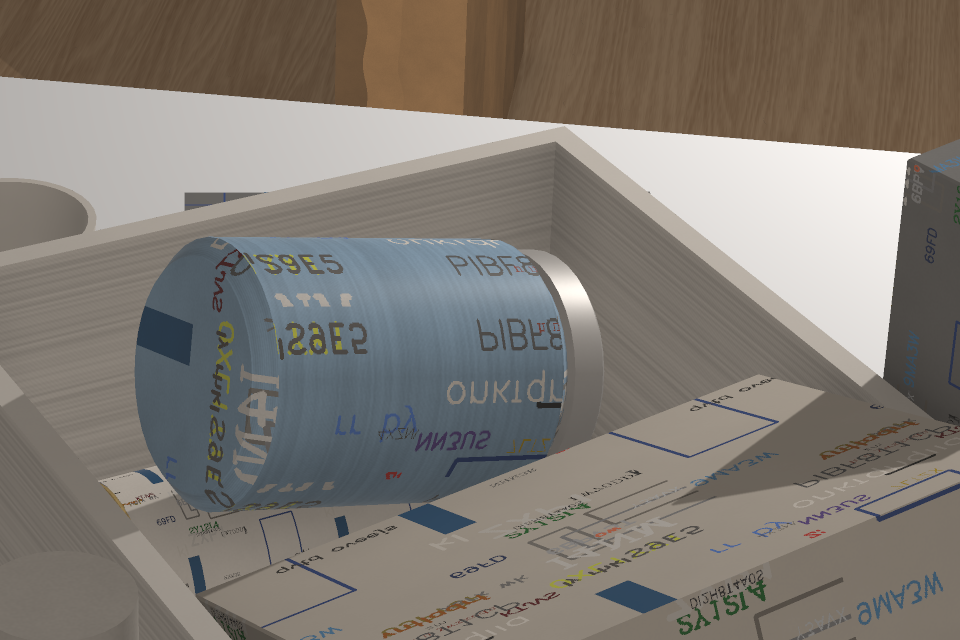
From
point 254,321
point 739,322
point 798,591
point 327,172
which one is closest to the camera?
point 798,591

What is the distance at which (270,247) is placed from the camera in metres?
1.053

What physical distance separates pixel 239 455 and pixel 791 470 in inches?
6.66

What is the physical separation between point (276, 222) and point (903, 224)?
0.769 ft

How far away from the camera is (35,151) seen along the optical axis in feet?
4.827

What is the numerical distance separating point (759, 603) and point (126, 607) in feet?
1.076

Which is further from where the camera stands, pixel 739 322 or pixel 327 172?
pixel 327 172

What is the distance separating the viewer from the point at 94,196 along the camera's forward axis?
1437 millimetres

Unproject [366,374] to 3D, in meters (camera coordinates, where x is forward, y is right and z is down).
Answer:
(1.042, -0.035, 0.017)

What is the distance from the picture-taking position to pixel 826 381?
110.4 cm

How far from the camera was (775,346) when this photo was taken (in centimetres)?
112.7

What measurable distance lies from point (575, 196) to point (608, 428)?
0.087m

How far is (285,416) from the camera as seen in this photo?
3.372 ft

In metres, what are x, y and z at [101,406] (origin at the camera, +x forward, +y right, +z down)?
(1.182, -0.132, 0.030)

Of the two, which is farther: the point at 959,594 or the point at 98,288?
the point at 98,288

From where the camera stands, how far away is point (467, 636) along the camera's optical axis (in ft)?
3.033

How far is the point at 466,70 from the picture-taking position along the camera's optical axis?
267.0 centimetres

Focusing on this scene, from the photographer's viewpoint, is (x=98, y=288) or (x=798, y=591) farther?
(x=98, y=288)

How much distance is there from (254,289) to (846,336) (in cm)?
39.0

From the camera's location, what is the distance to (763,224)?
1.437m

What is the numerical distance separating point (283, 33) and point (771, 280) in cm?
191.7

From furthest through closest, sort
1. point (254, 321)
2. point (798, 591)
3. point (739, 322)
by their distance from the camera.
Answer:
1. point (739, 322)
2. point (254, 321)
3. point (798, 591)

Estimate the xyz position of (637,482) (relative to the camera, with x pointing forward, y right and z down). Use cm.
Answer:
(101.9, 4.7, 4.9)
